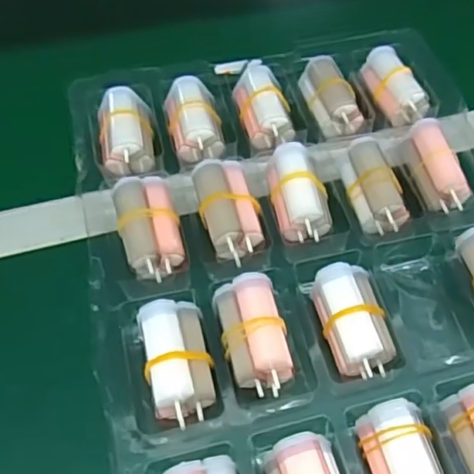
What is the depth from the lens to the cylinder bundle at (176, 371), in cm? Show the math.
Edges: (154, 300), (184, 427)
Real span across the line of sight ≈ 7.3 cm
Span in pixels = √((184 − 154)² + (427 − 300)²) = 130 px
Focal length ≈ 590 px
Depth = focal length × real span ÷ span in pixels = 590 × 7.3 ÷ 130 = 33.1 cm
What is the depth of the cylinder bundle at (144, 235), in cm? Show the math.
Edges: (139, 177), (158, 282)
Real span across the line of sight ≈ 6.7 cm
Span in pixels = √((158 − 139)² + (282 − 177)²) = 107 px
Depth = focal length × real span ÷ span in pixels = 590 × 6.7 ÷ 107 = 36.9 cm
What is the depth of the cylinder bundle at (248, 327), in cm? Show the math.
Edges: (246, 272), (275, 397)
Real span across the line of sight ≈ 7.3 cm
Span in pixels = √((275 − 246)² + (397 − 272)²) = 128 px
Depth = focal length × real span ÷ span in pixels = 590 × 7.3 ÷ 128 = 33.6 cm
